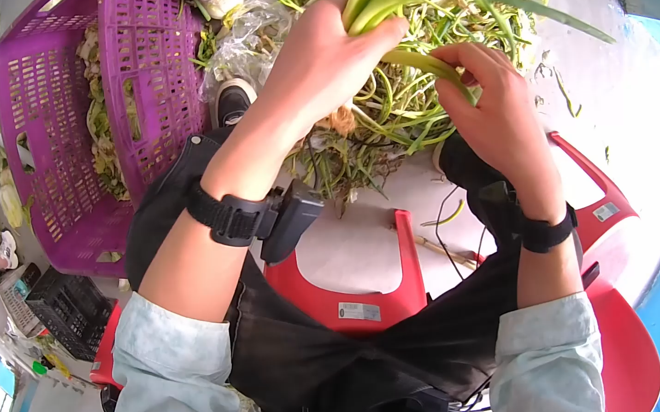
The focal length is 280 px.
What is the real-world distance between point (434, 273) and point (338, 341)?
1.914 ft

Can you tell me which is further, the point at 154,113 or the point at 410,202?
the point at 410,202

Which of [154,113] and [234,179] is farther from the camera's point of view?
[154,113]

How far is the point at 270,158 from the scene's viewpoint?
0.182 meters

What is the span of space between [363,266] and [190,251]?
2.678 feet

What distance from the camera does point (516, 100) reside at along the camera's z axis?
0.593 feet

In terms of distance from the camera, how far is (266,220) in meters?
0.217

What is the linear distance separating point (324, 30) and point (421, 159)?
25.92 inches

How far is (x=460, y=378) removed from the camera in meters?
0.321

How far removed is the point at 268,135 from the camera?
0.173 meters

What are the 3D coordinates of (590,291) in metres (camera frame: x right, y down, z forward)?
(0.636, 0.189, 0.446)

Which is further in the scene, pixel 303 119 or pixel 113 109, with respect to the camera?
pixel 113 109

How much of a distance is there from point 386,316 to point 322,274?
1.637 feet

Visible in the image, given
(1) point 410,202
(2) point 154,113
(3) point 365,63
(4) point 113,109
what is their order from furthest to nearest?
1. (1) point 410,202
2. (2) point 154,113
3. (4) point 113,109
4. (3) point 365,63

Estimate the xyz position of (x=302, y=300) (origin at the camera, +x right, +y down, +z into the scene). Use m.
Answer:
(-0.049, 0.168, 0.489)

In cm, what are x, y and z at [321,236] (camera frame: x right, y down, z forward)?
(-2.8, 9.4, 88.5)

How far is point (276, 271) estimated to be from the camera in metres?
0.597

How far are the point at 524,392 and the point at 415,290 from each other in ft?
1.306

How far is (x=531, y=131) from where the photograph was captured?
0.183 m

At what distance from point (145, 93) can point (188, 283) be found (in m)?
0.400

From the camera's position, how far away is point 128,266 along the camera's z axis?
251 mm

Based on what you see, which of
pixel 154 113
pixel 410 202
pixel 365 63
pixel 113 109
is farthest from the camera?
pixel 410 202

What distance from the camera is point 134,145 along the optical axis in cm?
37.4
